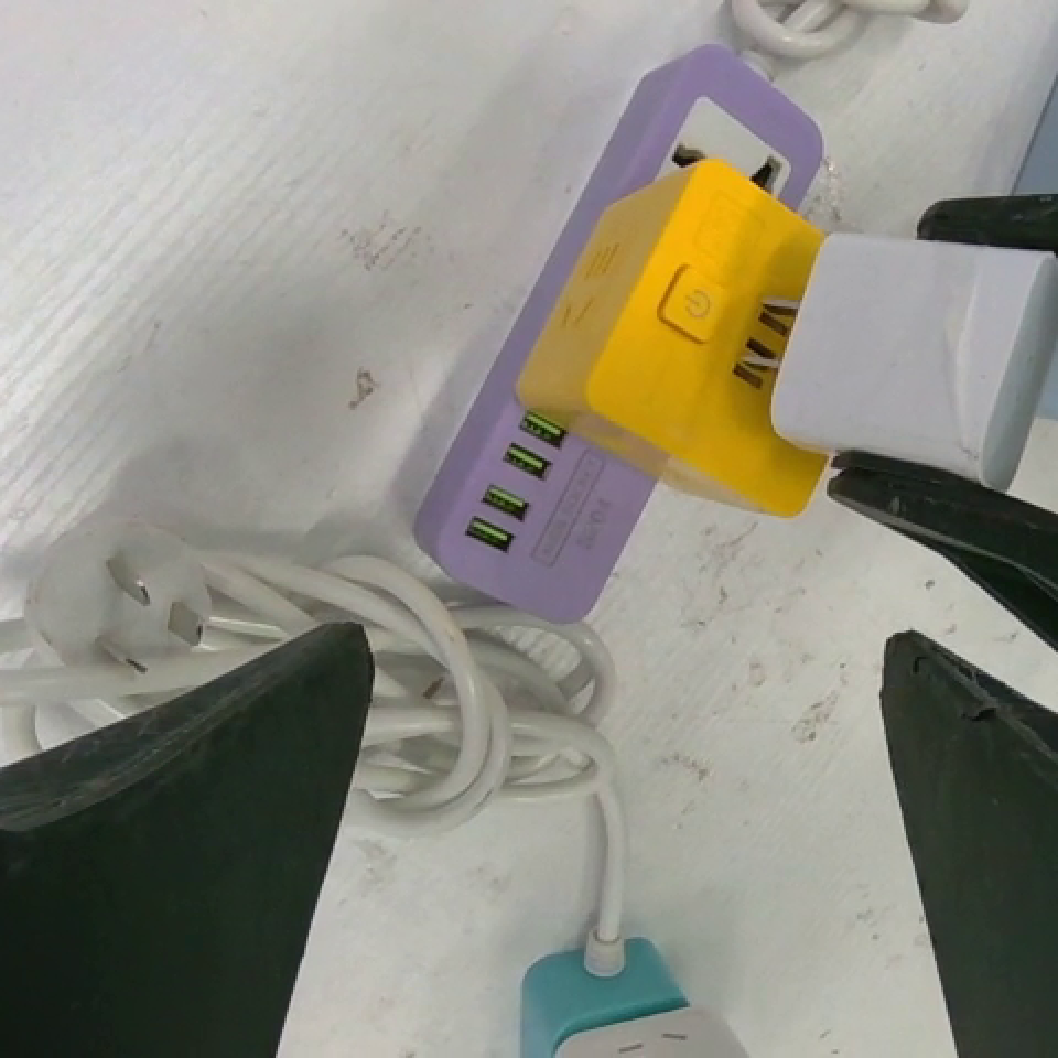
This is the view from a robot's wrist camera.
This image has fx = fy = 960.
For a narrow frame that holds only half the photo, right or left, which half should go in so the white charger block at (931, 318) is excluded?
Left

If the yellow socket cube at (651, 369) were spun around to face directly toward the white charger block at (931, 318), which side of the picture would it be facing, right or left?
Right

